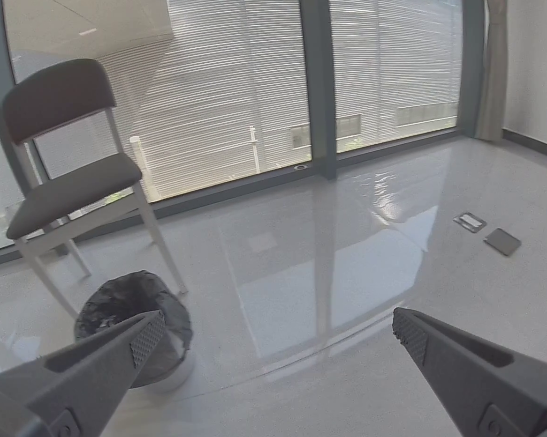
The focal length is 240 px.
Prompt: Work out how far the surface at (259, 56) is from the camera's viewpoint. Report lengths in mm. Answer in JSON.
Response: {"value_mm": 1013}

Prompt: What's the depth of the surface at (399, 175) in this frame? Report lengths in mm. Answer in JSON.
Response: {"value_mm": 1254}

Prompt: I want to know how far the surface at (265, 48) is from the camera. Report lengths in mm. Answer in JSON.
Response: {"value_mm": 1001}

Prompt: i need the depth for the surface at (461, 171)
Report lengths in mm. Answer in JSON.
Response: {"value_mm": 1209}

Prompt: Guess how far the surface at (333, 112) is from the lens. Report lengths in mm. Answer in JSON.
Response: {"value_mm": 1113}

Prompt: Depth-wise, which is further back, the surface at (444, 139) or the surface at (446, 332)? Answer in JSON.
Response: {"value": "surface at (444, 139)"}

